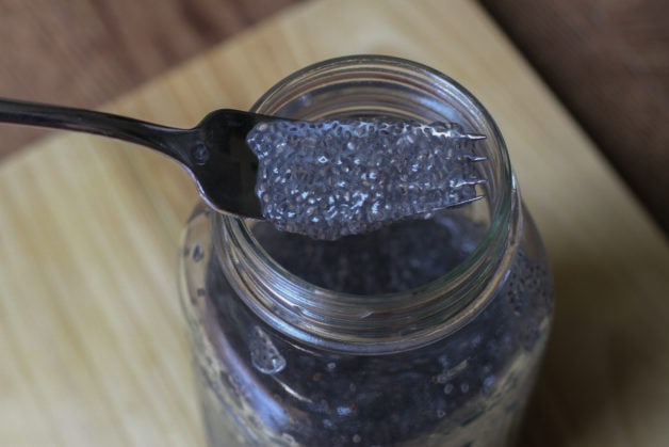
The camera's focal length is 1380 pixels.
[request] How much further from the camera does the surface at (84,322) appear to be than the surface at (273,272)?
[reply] From the viewpoint, the surface at (84,322) is farther than the surface at (273,272) by approximately 11.8 cm.
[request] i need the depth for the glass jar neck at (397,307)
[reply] From where the picture was taken, the glass jar neck at (397,307) is about 30.2 cm away.
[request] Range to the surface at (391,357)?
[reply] The surface at (391,357) has a depth from the camera of 32.4 cm.
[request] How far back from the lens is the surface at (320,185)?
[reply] From the look of it, the surface at (320,185) is 31.2 cm from the camera.
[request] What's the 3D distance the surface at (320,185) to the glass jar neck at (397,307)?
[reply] The surface at (320,185) and the glass jar neck at (397,307) sit about 3.3 cm from each other.
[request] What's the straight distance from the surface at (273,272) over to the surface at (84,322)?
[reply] The surface at (273,272) and the surface at (84,322) are 13.5 cm apart.
